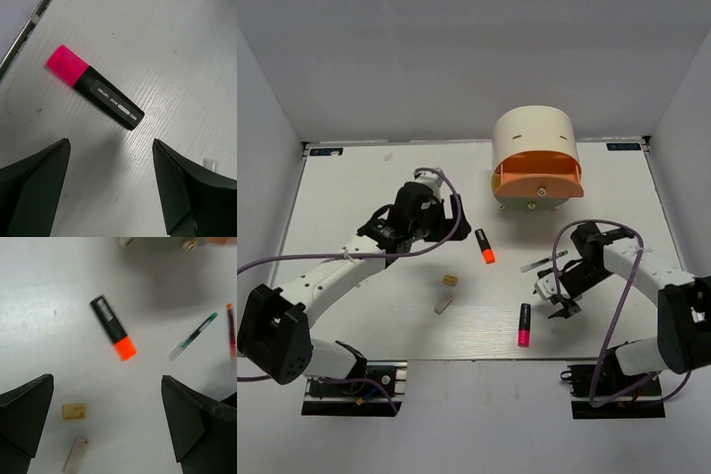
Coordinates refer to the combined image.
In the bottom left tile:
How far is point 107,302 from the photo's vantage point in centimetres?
29.6

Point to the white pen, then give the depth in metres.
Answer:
(192, 336), 0.372 metres

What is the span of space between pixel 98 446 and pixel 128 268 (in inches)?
11.50

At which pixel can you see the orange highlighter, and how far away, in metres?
(113, 329), 0.296 metres

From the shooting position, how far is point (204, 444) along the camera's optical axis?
0.261ft

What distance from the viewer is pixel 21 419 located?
9.9cm

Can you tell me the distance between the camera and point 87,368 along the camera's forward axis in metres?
0.295

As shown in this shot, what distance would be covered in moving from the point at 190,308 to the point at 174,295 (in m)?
0.044

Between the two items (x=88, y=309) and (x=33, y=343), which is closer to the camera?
(x=33, y=343)

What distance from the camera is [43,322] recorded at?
0.268 m

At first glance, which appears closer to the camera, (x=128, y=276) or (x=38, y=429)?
(x=38, y=429)

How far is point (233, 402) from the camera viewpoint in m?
0.302

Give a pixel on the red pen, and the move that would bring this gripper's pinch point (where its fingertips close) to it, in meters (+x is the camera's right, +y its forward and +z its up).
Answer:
(230, 331), offset (0.249, 0.268, 0.070)

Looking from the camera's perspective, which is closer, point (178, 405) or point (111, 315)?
point (178, 405)

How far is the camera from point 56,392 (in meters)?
0.276

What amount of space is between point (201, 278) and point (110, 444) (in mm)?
352

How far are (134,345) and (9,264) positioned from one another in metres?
0.215

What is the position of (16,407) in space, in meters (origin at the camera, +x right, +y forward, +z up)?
(-0.050, 0.094, -0.026)

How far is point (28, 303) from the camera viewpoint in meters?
0.260

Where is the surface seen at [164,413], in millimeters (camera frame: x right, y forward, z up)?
(84, 354, -106)
